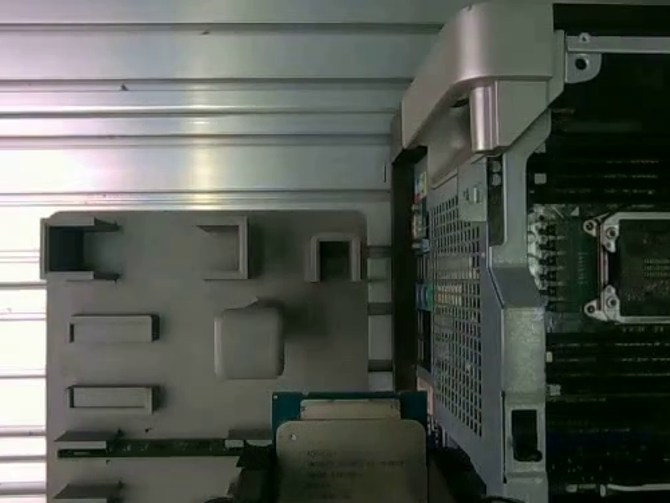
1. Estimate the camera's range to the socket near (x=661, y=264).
36.4 cm
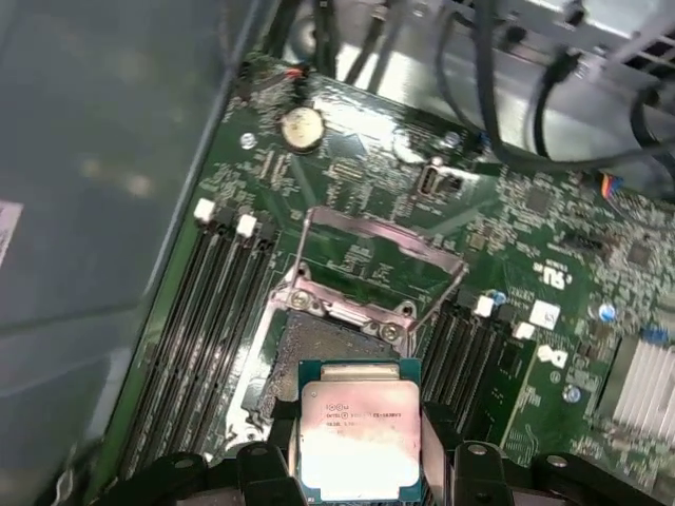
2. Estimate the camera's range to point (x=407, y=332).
20.5 cm
